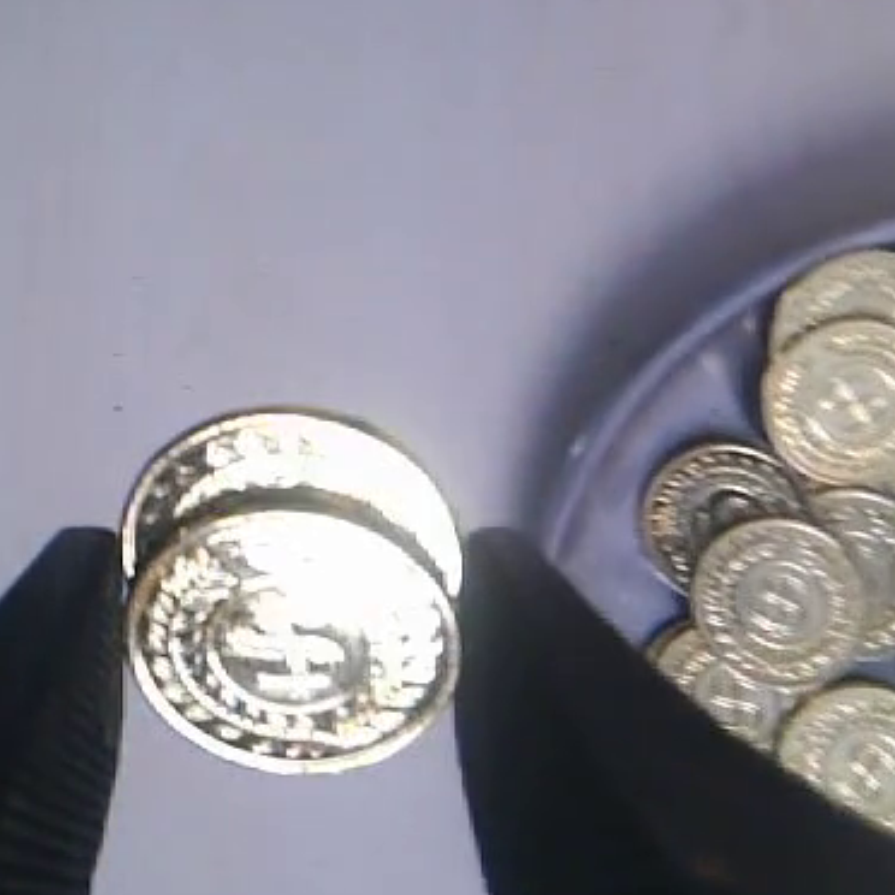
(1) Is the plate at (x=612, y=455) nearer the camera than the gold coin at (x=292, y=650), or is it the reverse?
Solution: gold coin
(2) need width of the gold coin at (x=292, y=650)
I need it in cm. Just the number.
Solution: 3.2
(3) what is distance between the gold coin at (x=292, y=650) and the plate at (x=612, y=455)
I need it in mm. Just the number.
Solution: 151
